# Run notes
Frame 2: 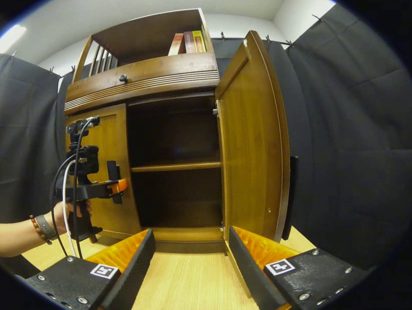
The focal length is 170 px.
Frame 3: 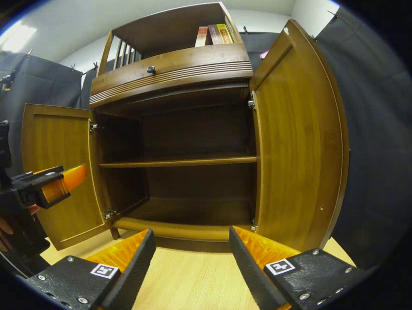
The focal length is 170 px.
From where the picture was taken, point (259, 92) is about 33 centimeters away.
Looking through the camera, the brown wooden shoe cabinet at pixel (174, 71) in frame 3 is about 42 centimeters away.
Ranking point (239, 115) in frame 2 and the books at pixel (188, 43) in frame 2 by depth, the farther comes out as the books at pixel (188, 43) in frame 2.
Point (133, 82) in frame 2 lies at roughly 42 centimeters from the camera.
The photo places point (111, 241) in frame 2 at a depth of 53 centimeters.
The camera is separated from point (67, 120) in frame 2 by 42 centimeters.
